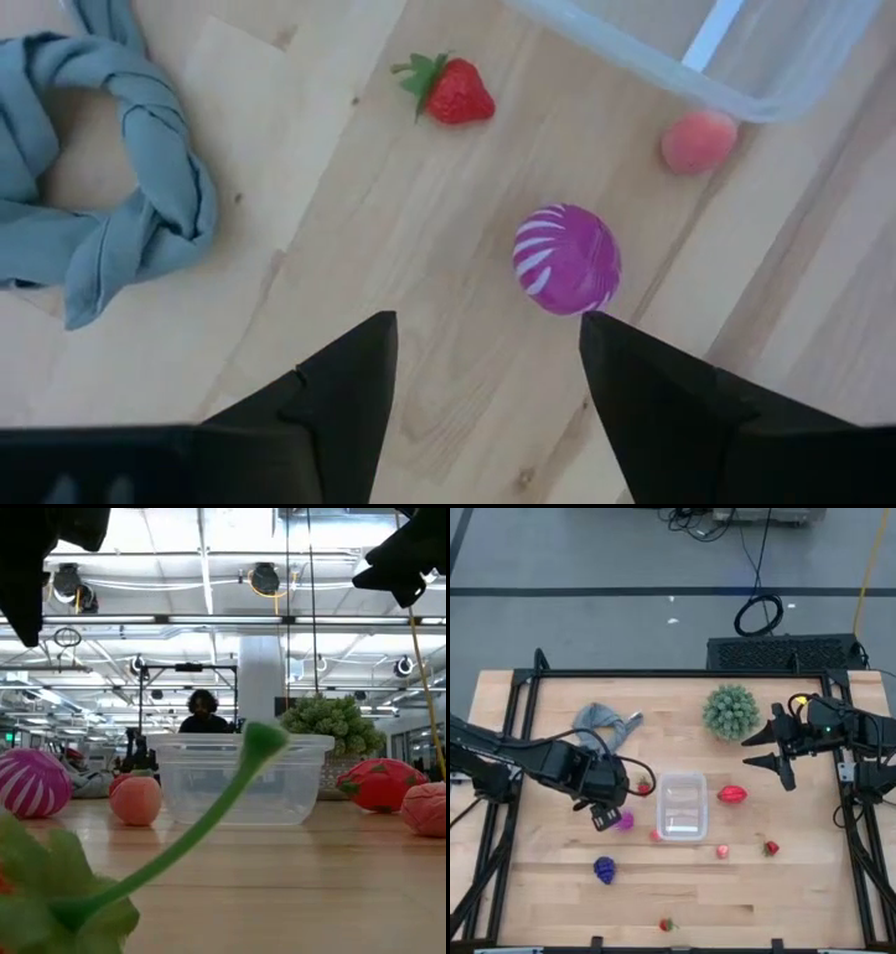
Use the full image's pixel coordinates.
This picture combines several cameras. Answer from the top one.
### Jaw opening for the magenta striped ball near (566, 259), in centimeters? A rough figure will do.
Probably around 5 centimeters.

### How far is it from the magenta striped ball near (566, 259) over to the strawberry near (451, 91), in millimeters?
They're about 96 millimeters apart.

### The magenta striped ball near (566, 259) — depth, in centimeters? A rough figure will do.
Estimated at 20 centimeters.

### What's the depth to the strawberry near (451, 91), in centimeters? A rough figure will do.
It's about 22 centimeters away.

